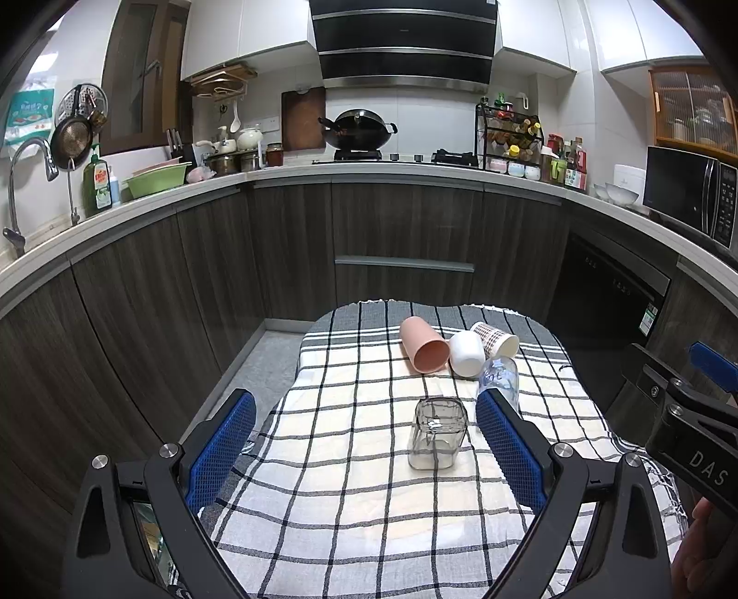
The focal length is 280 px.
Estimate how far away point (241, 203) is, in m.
1.060
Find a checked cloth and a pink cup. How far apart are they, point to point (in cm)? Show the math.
Checked cloth: at (324, 510), depth ≈ 28.5 cm
Pink cup: at (426, 348), depth ≈ 53.0 cm
Gap across the image ≈ 24.3 cm
Depth gap = 53.0 − 28.5 = 24.5 cm
Total distance = √(gap across the image² + depth gap²) = √(24.3² + 24.5²) = 34.5 cm
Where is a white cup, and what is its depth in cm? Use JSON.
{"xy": [467, 350], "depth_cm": 48.1}
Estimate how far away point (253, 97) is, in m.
1.272
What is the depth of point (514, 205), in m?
0.969
